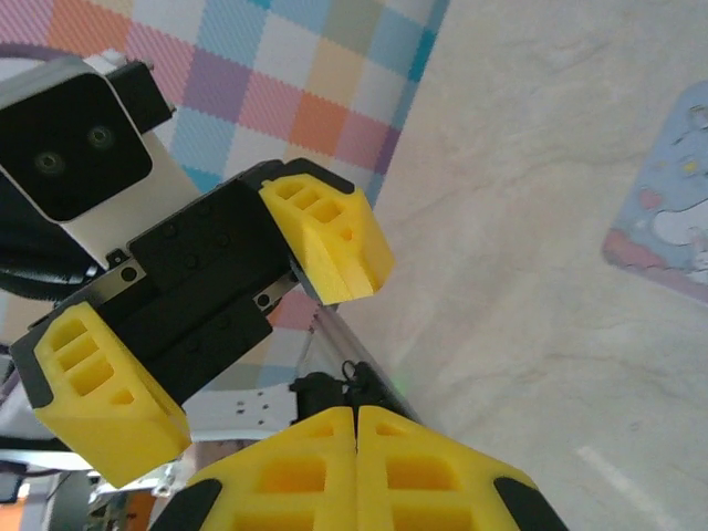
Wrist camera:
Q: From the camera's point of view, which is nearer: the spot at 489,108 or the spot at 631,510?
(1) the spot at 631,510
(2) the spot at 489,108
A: 1
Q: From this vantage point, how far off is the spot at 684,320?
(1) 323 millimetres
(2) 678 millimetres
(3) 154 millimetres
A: 1
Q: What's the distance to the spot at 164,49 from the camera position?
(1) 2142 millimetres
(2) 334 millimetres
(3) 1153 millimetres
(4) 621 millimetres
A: 4
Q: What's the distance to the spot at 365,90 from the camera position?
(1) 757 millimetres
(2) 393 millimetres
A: 1
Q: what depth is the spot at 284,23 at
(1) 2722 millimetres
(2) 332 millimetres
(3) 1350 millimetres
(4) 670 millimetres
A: 4
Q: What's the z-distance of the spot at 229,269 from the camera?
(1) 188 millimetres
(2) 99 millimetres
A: 1
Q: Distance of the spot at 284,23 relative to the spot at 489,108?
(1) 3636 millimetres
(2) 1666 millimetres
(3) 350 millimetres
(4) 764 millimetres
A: 3
